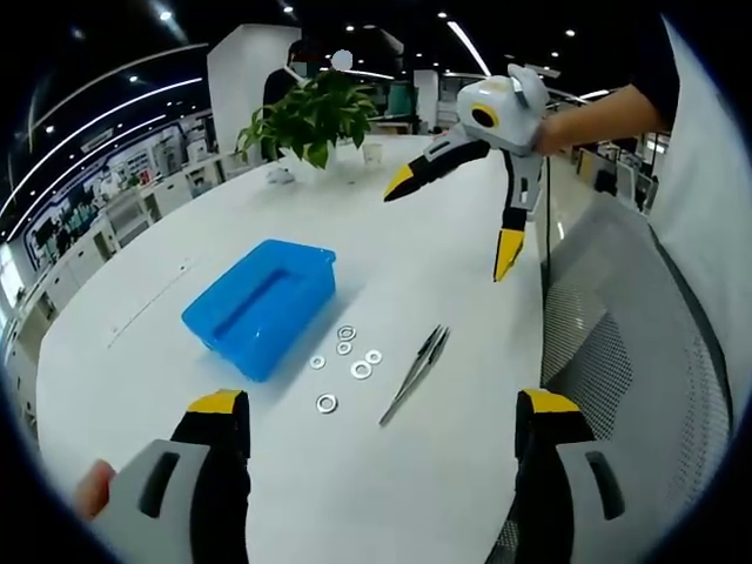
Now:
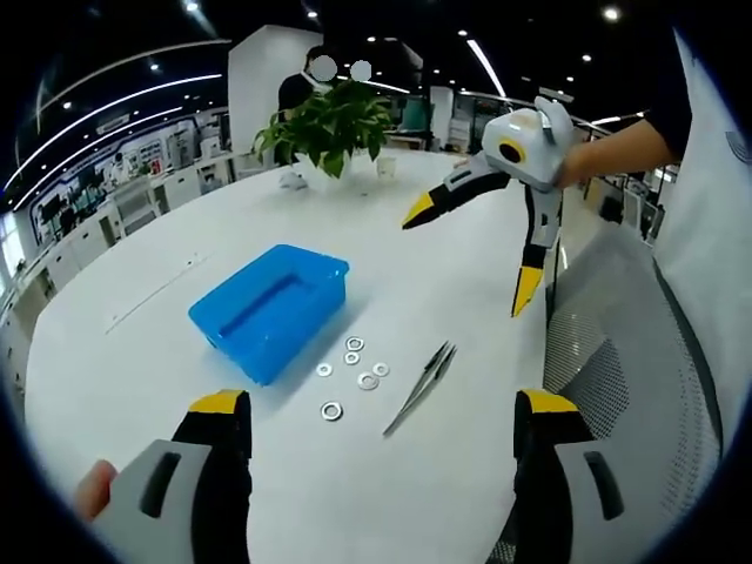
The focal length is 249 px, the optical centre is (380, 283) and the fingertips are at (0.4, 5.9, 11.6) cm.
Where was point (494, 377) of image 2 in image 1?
[489, 355]
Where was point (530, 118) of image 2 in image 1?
[501, 83]
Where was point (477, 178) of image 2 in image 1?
[455, 147]
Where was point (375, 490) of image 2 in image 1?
[374, 481]
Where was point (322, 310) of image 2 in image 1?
[312, 302]
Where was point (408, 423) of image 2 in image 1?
[404, 410]
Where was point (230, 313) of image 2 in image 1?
[222, 313]
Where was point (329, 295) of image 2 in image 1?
[318, 286]
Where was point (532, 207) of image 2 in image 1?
[512, 172]
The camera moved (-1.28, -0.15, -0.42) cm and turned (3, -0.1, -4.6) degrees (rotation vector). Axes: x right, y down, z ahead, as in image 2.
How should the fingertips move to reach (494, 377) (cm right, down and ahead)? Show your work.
Match in image 1: (489, 355)
Lens distortion: too large to triangulate
Estimated depth ≈ 22.4 cm
Right of the camera ≈ 11.7 cm
Down from the camera ≈ 9.8 cm
Offset = (right, down, depth) - fingertips = (11.7, 9.8, 22.4) - (0.4, 5.9, 11.6) = (11.3, 3.9, 10.8) cm
Would the fingertips close on that exact spot? no
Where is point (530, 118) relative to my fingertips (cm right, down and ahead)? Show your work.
Match in image 1: (501, 83)
Lens distortion: too large to triangulate
Estimated depth ≈ 15.1 cm
Right of the camera ≈ 13.1 cm
Down from the camera ≈ -14.4 cm
Offset = (right, down, depth) - fingertips = (13.1, -14.4, 15.1) - (0.4, 5.9, 11.6) = (12.7, -20.3, 3.5) cm
Would the fingertips close on that exact spot? no
